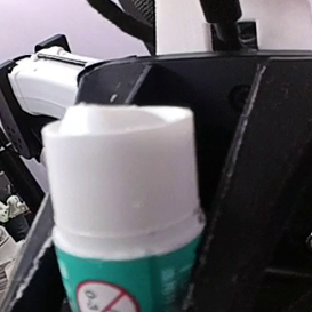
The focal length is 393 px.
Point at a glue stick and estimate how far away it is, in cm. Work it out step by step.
Position in the image: (125, 285)
Edge pixels: (66, 292), (190, 280)
Apparent size = sqrt((190 - 66)^2 + (292 - 280)^2) = 125 px
True size ≈ 1.8 cm
Distance = focal length * true size / apparent size = 393 * 1.8 / 125 = 5.7 cm
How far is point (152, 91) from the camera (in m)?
0.097
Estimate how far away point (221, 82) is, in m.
0.096
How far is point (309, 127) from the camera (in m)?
0.067
